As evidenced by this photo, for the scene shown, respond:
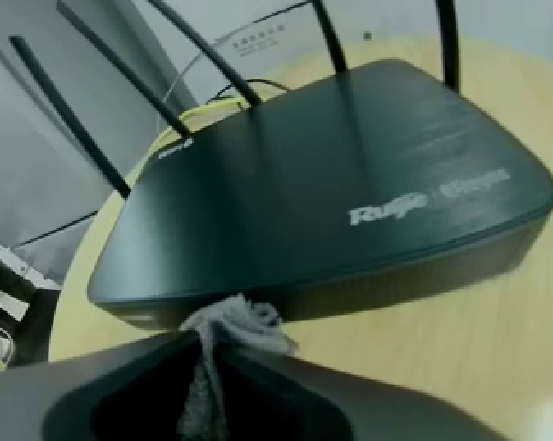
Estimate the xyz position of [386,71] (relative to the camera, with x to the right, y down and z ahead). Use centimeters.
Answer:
(8.8, -10.9, 17.1)

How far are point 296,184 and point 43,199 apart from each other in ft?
1.552

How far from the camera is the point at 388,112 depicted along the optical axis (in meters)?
0.139

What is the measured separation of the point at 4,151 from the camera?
239 millimetres

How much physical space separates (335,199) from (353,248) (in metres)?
0.026

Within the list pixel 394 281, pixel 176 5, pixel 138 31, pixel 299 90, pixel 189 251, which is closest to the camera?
pixel 394 281

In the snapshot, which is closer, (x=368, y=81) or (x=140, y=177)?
(x=368, y=81)

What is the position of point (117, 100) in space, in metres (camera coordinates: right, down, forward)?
(-0.346, -0.275, 0.441)

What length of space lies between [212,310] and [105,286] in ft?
0.238

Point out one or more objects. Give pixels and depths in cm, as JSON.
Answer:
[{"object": "small grey cloth", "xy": [242, 320], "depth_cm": 11.1}, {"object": "black Wi-Fi router", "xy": [342, 192], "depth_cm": 11.3}]

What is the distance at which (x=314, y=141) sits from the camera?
5.68 inches

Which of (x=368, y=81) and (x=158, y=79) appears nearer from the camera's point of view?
(x=368, y=81)

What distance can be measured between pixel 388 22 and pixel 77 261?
59.0 cm

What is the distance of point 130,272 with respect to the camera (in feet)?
0.405

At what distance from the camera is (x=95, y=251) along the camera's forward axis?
22.8 cm

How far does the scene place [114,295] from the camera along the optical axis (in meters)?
0.115

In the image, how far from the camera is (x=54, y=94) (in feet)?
0.434

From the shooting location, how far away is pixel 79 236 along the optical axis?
40.1 centimetres
